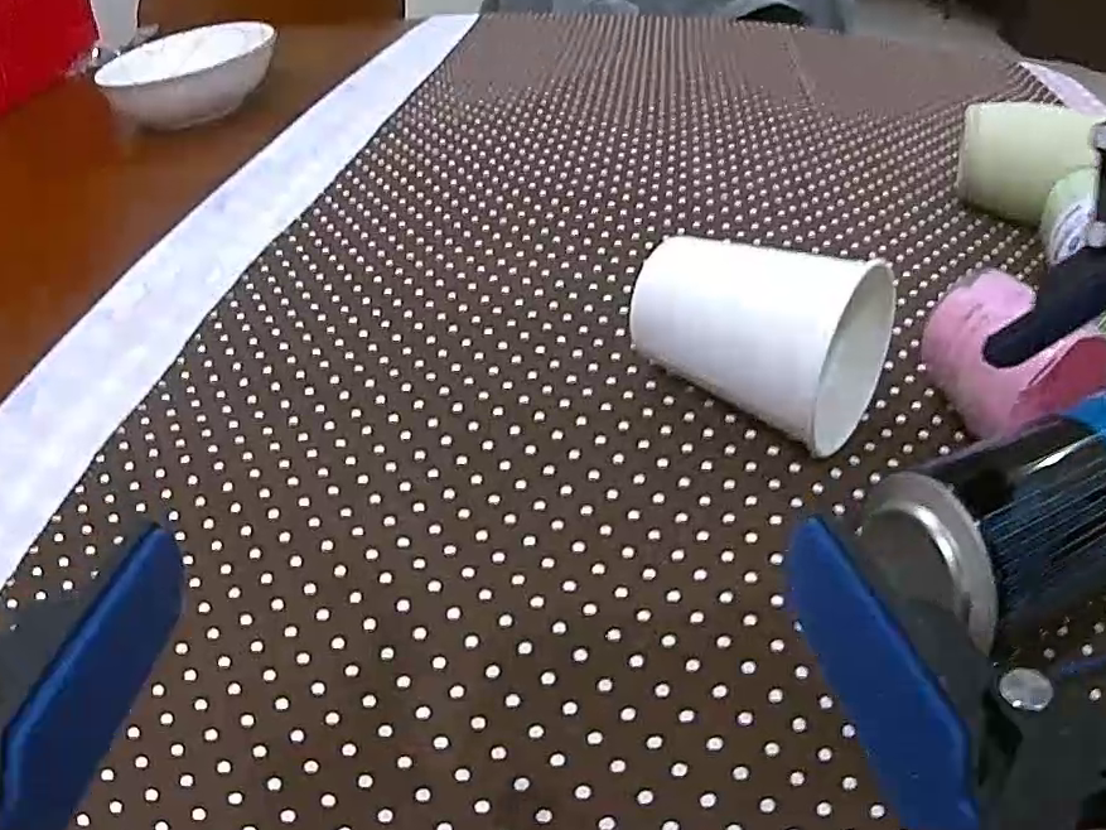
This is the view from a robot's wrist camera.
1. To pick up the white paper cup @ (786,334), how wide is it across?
2.3in
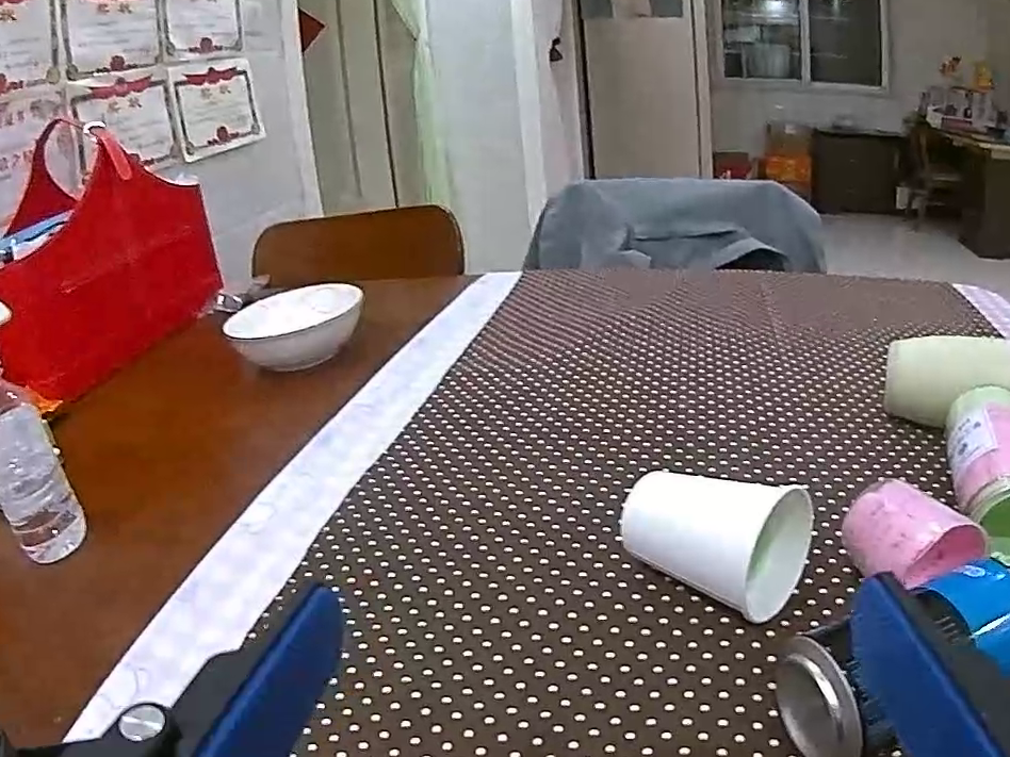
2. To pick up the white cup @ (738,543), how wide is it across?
2.4in
